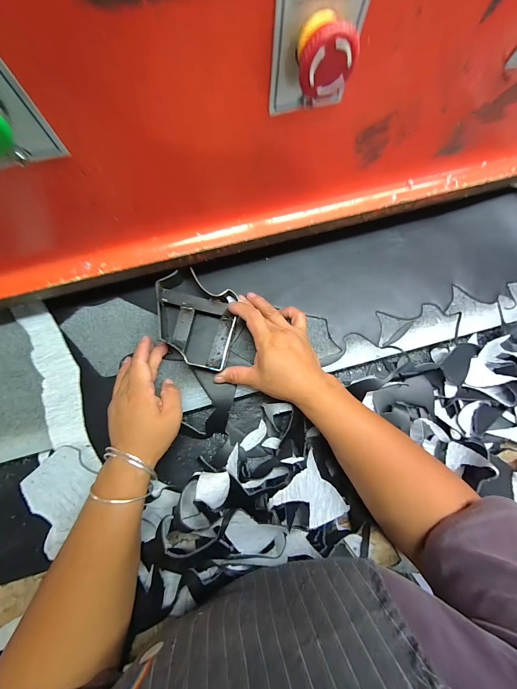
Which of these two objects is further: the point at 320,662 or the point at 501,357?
the point at 501,357

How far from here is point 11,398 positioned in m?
0.35

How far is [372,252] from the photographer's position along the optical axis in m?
0.40

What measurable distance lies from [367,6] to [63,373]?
1.465 feet

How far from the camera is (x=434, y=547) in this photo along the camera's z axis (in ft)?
0.79

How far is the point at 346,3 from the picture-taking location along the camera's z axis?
0.533 feet

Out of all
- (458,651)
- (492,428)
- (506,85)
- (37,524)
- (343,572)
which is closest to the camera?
(458,651)

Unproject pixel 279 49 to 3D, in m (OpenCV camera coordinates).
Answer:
(0.013, -0.189, 0.174)

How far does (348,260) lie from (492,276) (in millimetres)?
219

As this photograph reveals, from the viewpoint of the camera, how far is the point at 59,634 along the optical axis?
23.1cm

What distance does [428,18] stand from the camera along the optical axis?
0.602ft

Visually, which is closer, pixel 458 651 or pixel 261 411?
pixel 458 651

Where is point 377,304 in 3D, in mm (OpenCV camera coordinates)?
(172, -58, 392)

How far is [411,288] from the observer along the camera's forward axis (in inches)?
15.56

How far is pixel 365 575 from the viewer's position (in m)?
0.20

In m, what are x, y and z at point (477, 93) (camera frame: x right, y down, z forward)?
(0.202, -0.231, 0.250)

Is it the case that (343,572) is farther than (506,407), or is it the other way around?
(506,407)

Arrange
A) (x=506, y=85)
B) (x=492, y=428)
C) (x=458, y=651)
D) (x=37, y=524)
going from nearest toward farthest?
(x=458, y=651) < (x=506, y=85) < (x=37, y=524) < (x=492, y=428)

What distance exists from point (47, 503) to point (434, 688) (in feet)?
1.34

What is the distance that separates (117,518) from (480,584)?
31.2 centimetres

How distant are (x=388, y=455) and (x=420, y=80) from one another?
0.34 metres

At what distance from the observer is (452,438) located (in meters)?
0.37

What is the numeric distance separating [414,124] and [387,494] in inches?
14.51
